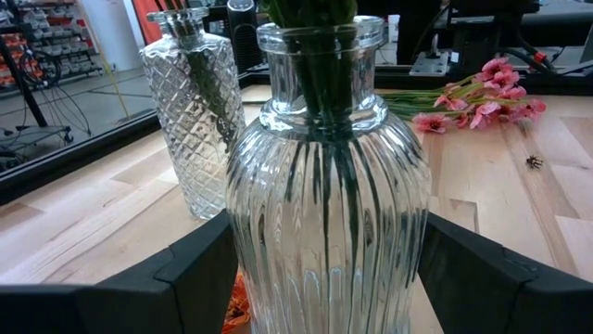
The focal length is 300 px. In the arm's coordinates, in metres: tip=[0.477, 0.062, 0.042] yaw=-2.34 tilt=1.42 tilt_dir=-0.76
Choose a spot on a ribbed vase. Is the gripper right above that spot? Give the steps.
Ribbed vase: pixel (330, 213)
Going straight down, the gripper lands at: (329, 327)
Offset right in the image: about -0.001 m
Offset up in the image: about -0.028 m (as if seen from straight overhead; perspective puts the point's pixel above the landing spot)
Image right, in the arm's axes = (cos(yaw), sin(yaw)) = (cos(-2.34), sin(-2.34)) = (-0.696, -0.718)
Image up, in the arm's axes = (-sin(yaw), cos(yaw)) = (0.718, -0.696)
Move = offset right * image right + offset up * image up = -0.001 * (-0.696, -0.718) + (-0.028) * (0.718, -0.696) = (-0.019, 0.020) m
Goal = tip + move = (0.477, 0.062) + (-0.019, 0.020) = (0.458, 0.082) m
Length of the move = sqrt((-0.019)^2 + 0.020^2) = 0.028 m
Lined up (within 0.02 m)? 0.028 >= 0.02, so no
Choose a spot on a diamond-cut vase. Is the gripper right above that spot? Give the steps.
Diamond-cut vase: pixel (190, 110)
Going straight down, the gripper lands at: (329, 327)
Offset right in the image: about -0.075 m
Offset up in the image: about 0.087 m
Image right, in the arm's axes = (cos(yaw), sin(yaw)) = (cos(-2.34), sin(-2.34)) = (-0.696, -0.718)
Image up, in the arm's axes = (-sin(yaw), cos(yaw)) = (0.718, -0.696)
Move = offset right * image right + offset up * image up = -0.075 * (-0.696, -0.718) + 0.087 * (0.718, -0.696) = (0.115, -0.007) m
Goal = tip + move = (0.477, 0.062) + (0.115, -0.007) = (0.592, 0.055) m
Length of the move = sqrt(0.115^2 + (-0.007)^2) = 0.115 m
Lined up (within 0.02 m)? 0.115 >= 0.02, so no
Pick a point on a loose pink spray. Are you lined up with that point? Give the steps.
Loose pink spray: pixel (473, 97)
Going straight down, the gripper lands at: (329, 327)
Offset right in the image: about 0.173 m
Offset up in the image: about 0.230 m
Image right, in the arm's axes = (cos(yaw), sin(yaw)) = (cos(-2.34), sin(-2.34)) = (-0.696, -0.718)
Image up, in the arm's axes = (-sin(yaw), cos(yaw)) = (0.718, -0.696)
Move = offset right * image right + offset up * image up = 0.173 * (-0.696, -0.718) + 0.230 * (0.718, -0.696) = (0.045, -0.284) m
Goal = tip + move = (0.477, 0.062) + (0.045, -0.284) = (0.522, -0.222) m
Length of the move = sqrt(0.045^2 + (-0.284)^2) = 0.288 m
Lined up (within 0.02 m)? 0.288 >= 0.02, so no
